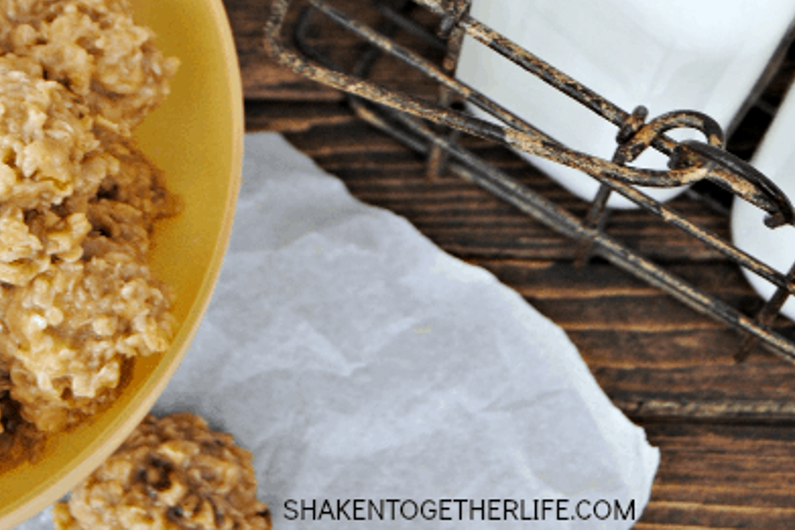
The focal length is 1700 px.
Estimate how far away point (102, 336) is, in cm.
39.4
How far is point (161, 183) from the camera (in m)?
0.440
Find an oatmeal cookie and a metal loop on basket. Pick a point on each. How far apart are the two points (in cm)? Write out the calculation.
Oatmeal cookie: pixel (66, 45), depth: about 40.2 cm
Metal loop on basket: pixel (743, 173), depth: about 38.6 cm
Difference in the image plane: about 15.9 cm
Depth difference = 40.2 - 38.6 = 1.6 cm
Distance = sqrt(difference in the image plane^2 + depth difference^2) = sqrt(15.9^2 + 1.6^2) = 16.0 cm
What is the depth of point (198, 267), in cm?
42.9
